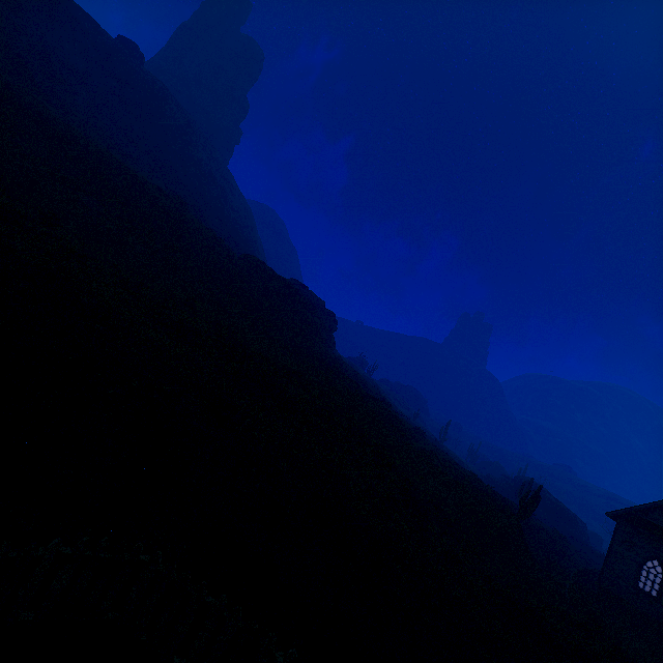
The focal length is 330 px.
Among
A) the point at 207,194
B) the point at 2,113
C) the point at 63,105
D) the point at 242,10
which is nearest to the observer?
the point at 2,113

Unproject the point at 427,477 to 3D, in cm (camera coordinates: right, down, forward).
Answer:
(550, 836, 1903)

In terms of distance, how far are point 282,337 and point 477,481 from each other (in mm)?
20899

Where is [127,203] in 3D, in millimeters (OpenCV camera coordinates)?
(-14229, -8943, 23172)

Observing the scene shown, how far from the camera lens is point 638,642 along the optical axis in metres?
15.2

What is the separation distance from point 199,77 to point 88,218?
55308 millimetres

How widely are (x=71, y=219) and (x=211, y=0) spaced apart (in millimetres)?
66675

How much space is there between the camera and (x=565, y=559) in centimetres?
2859

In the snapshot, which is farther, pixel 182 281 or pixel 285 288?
pixel 285 288

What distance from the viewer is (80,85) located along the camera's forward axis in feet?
109

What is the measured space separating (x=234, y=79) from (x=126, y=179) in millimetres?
51014

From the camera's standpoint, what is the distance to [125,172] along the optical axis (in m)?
25.4

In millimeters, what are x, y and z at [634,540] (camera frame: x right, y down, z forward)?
(18410, 12682, 20141)

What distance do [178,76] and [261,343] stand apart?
5950 centimetres

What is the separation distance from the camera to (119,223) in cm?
2111

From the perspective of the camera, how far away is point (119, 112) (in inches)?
1489

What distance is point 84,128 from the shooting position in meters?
29.7

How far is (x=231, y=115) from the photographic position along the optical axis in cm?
6144

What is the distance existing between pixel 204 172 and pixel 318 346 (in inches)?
1354

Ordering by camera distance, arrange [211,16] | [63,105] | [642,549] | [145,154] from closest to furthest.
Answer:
1. [642,549]
2. [63,105]
3. [145,154]
4. [211,16]

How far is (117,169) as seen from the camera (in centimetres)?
2434

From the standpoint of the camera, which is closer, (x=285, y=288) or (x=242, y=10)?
(x=285, y=288)

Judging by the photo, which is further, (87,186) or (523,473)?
(523,473)
